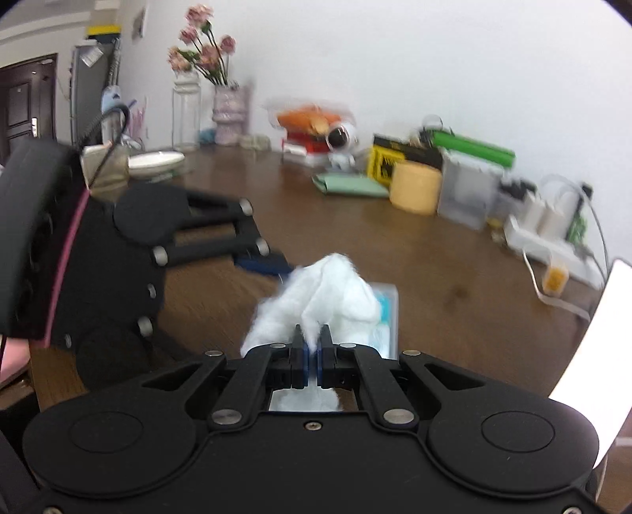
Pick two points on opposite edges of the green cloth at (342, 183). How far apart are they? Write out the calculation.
Real size ≈ 15.1 cm
Edges: (313, 182), (384, 186)
Size in pixels = √((384 - 313)² + (186 - 182)²) = 71 px
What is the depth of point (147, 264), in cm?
13.8
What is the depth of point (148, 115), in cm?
161.1
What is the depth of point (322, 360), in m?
0.10
